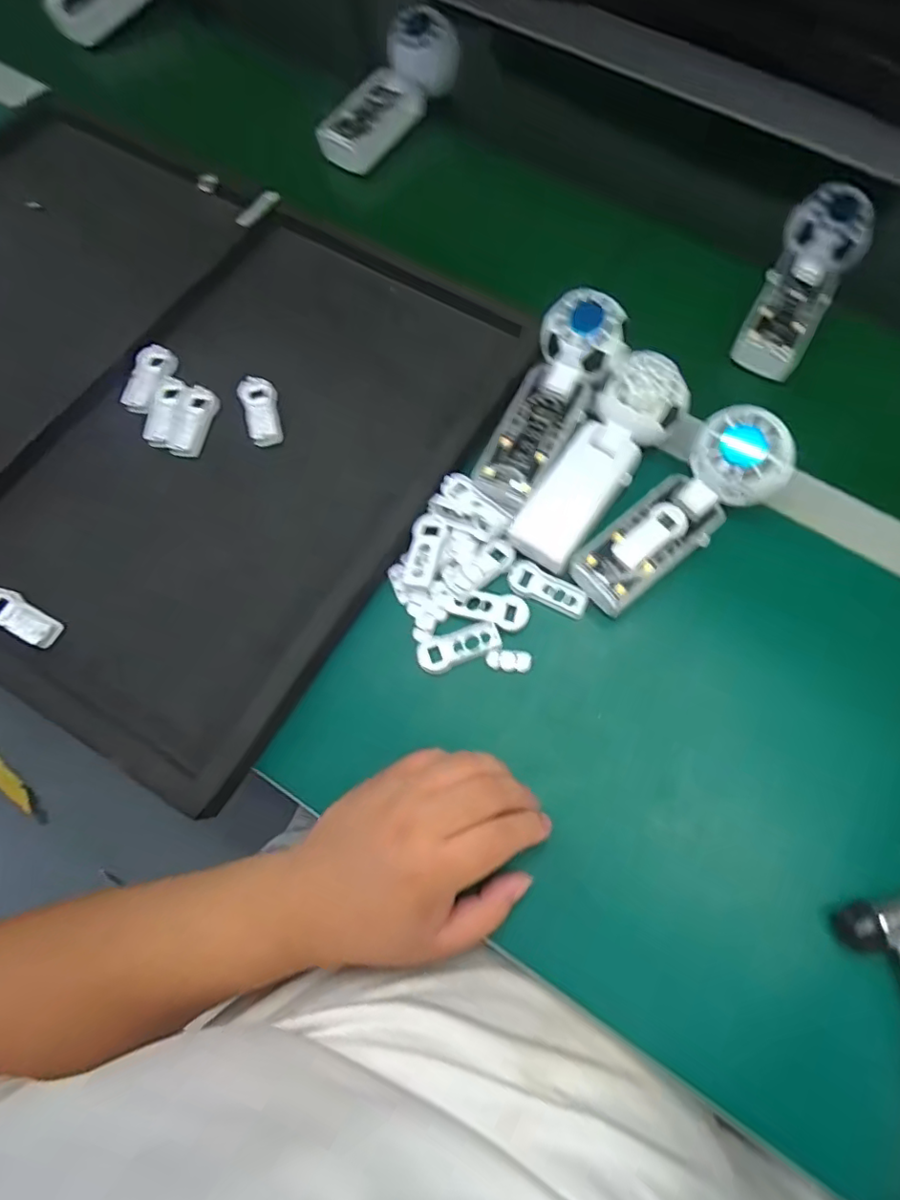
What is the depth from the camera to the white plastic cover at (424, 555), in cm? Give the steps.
Opposite edges: (436, 515), (412, 587)
True size across the line of sight ≈ 5.4 cm
Apparent size = sqrt((436 - 412)^2 + (587 - 515)^2) = 76 px
Focal length ≈ 580 px
Depth = focal length * true size / apparent size = 580 * 5.4 / 76 = 41.2 cm
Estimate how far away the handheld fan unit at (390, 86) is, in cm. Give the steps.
Opposite edges: (447, 17), (339, 169)
True size across the line of sight ≈ 17.4 cm
Apparent size = sqrt((447 - 339)^2 + (169 - 17)^2) = 186 px
Depth = focal length * true size / apparent size = 580 * 17.4 / 186 = 54.3 cm
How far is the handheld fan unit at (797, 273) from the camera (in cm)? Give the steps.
Opposite edges: (857, 187), (744, 370)
True size across the line of sight ≈ 17.6 cm
Apparent size = sqrt((857 - 744)^2 + (370 - 187)^2) = 215 px
Depth = focal length * true size / apparent size = 580 * 17.6 / 215 = 47.5 cm
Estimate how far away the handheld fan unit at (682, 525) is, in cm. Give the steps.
Opposite edges: (594, 605), (781, 420)
True size across the line of sight ≈ 17.9 cm
Apparent size = sqrt((781 - 594)^2 + (605 - 420)^2) = 263 px
Depth = focal length * true size / apparent size = 580 * 17.9 / 263 = 39.5 cm
